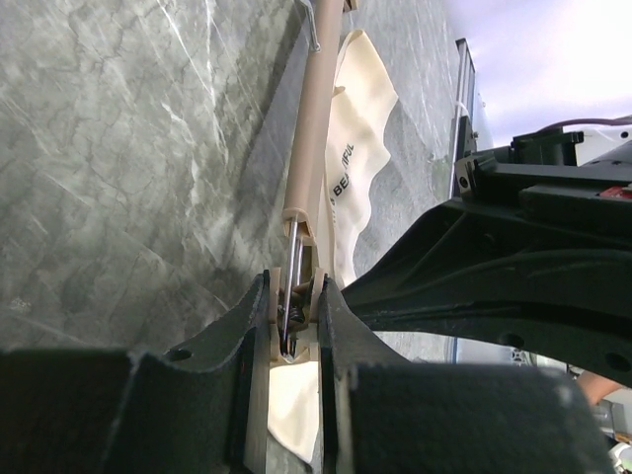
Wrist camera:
### Which one is less deep in the scene, pixel (251, 320) or pixel (601, 56)?
pixel (251, 320)

### Which one is less deep in the scene, the pale beige underwear near (357, 138) or pixel (172, 180)?
pixel (172, 180)

### Which one is less deep in the scene, pixel (417, 123) or pixel (356, 137)?
pixel (356, 137)

### Which one is less deep in the scene, pixel (427, 331) or pixel (456, 19)?
pixel (427, 331)

